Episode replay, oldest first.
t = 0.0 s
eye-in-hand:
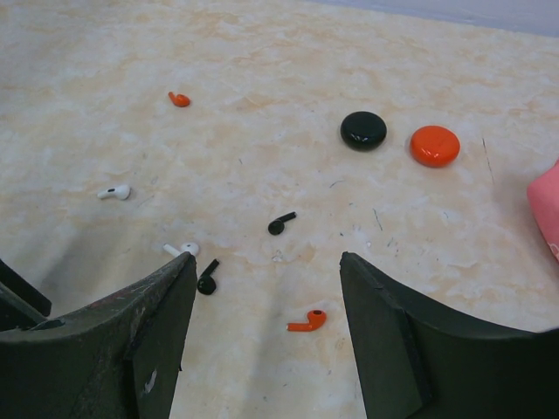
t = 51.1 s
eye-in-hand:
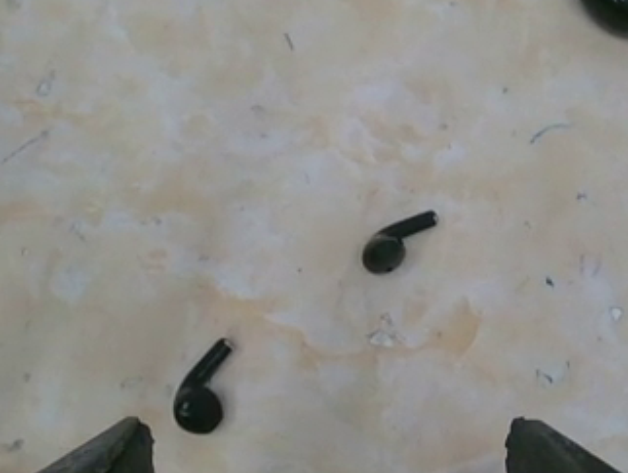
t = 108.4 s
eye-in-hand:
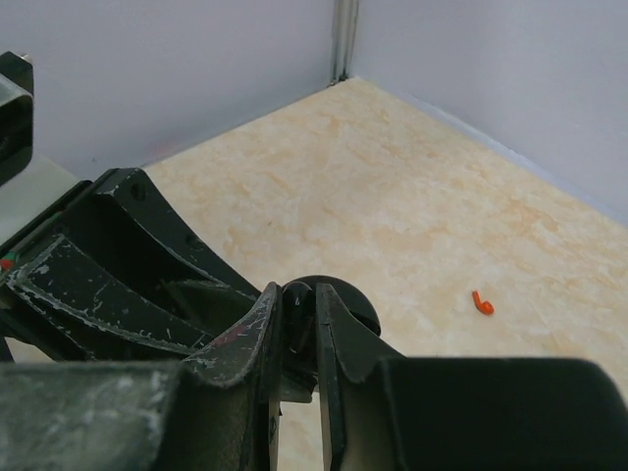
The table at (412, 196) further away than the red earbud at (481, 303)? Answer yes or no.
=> yes
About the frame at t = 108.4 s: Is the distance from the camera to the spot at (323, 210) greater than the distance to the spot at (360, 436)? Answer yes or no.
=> yes
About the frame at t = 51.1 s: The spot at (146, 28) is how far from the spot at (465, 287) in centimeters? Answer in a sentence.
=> The straight-line distance between the spot at (465, 287) and the spot at (146, 28) is 15.4 centimetres.
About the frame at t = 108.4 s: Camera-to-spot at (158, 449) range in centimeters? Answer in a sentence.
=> The spot at (158, 449) lies at roughly 3.0 centimetres from the camera.
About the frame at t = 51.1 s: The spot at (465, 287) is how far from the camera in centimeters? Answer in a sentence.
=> Relative to the camera, the spot at (465, 287) sits at a depth of 26.7 centimetres.
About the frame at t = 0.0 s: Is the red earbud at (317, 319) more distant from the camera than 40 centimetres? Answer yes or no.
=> no
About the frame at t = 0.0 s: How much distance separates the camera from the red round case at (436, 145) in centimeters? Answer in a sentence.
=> In camera coordinates, the red round case at (436, 145) has a depth of 34.6 centimetres.
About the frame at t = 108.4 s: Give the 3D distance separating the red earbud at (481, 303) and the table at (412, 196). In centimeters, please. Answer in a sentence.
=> The distance separating the red earbud at (481, 303) and the table at (412, 196) is roughly 18.9 centimetres.
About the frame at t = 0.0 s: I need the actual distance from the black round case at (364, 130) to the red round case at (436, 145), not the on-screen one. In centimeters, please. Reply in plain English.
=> Straight-line distance, the black round case at (364, 130) to the red round case at (436, 145): 7.3 centimetres.
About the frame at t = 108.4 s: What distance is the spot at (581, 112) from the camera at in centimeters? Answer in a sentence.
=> The camera sees the spot at (581, 112) at a depth of 53.1 centimetres.
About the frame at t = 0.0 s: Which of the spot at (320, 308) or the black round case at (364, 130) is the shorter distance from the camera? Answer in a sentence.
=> In the comparison between the spot at (320, 308) and the black round case at (364, 130), the closer to the camera is the spot at (320, 308).
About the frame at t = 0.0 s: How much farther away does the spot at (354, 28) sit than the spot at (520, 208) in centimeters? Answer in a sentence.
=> From the viewpoint, the spot at (354, 28) is farther than the spot at (520, 208) by approximately 16.8 centimetres.
